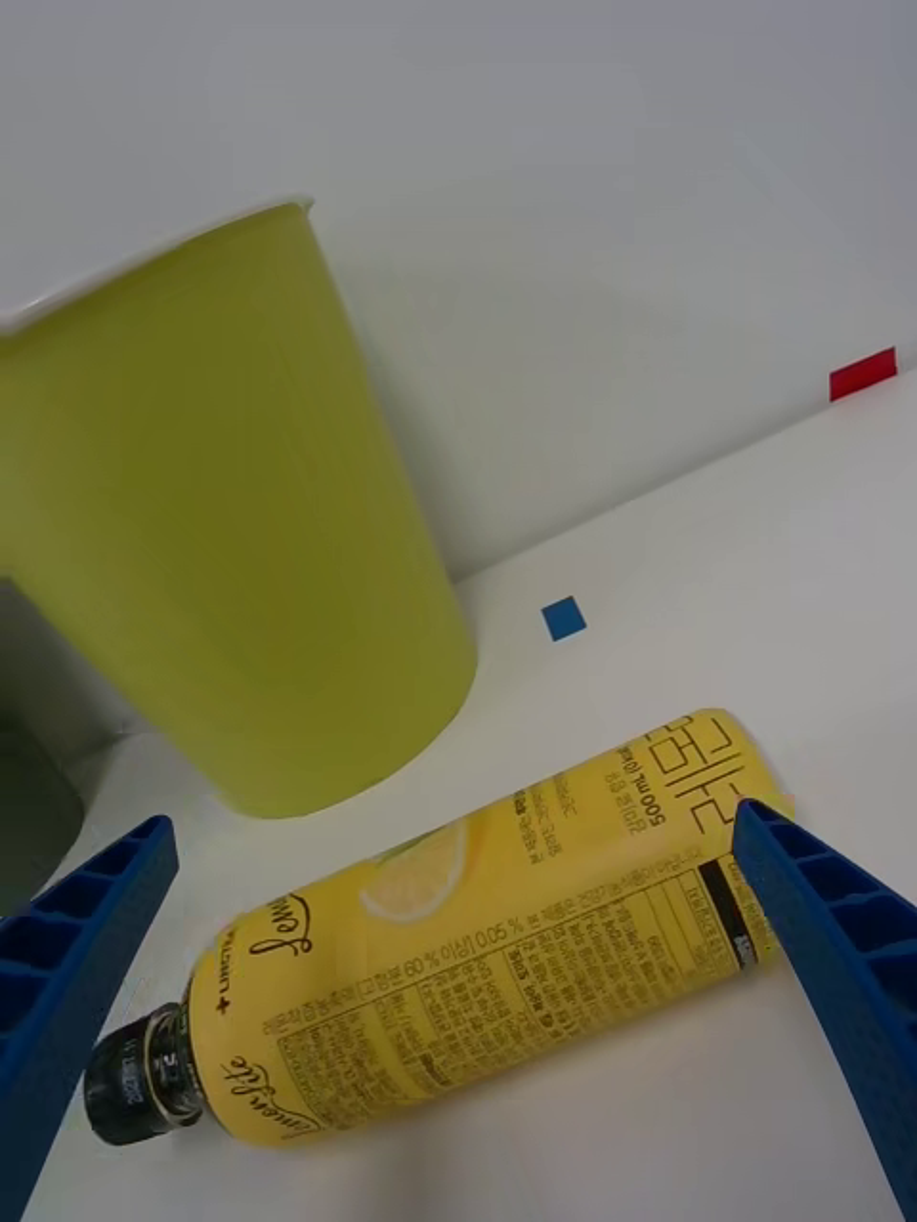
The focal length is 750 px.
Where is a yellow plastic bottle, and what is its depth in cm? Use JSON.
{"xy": [497, 938], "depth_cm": 17.8}
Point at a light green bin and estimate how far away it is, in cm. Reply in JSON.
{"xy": [222, 554], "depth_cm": 28.5}
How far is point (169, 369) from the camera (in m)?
0.249
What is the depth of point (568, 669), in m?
0.359
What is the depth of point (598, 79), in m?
0.382
